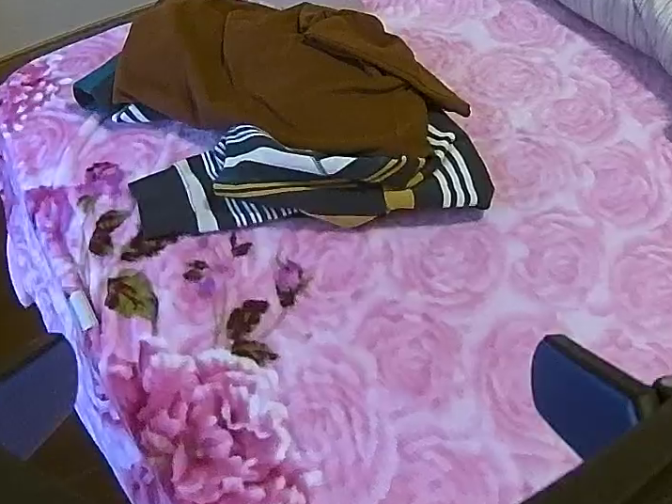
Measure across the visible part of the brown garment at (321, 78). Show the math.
True size ≈ 40.9 cm
Edge pixels: (123, 49), (463, 100)
Size in pixels = √((463 − 123)² + (100 − 49)²) = 344 px
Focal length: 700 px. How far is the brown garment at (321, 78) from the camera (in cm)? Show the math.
Depth = focal length × true size ÷ size in pixels = 700 × 40.9 ÷ 344 = 83.2 cm
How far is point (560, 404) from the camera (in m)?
0.115
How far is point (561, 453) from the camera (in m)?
0.546
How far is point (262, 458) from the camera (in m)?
0.542
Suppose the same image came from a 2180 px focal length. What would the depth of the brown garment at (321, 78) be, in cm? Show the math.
Depth = focal length × true size ÷ size in pixels = 2180 × 40.9 ÷ 344 = 259.2 cm
